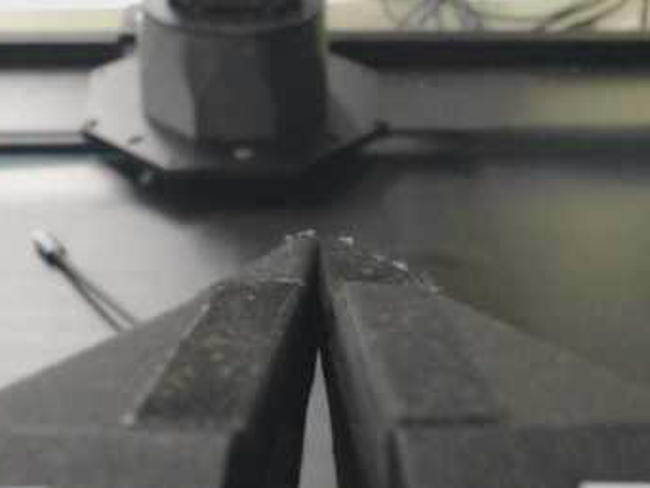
**Which has the larger depth value, the surface at (500,69) or the surface at (37,305)? Reply in plain English.**
My answer is the surface at (500,69).

**How far from the surface at (555,275) is the surface at (37,305)? Reply in plain English.**
My estimate is 26.4 centimeters.

**Along the optical axis, what's the offset from the surface at (601,315) to the surface at (488,189)? Reply in plain English.**
About 10.6 centimeters.

**the camera and the surface at (172,244) less than 37 centimeters apart? (Y/N)**
N.

**If you measured straight from the surface at (500,69) to the surface at (172,244) with a ruler, what would you get? Reply in plain English.**
~31.5 centimeters

**The surface at (84,172) and the surface at (488,189): distance? Reply in plain English.**
Close to 23.6 centimeters.

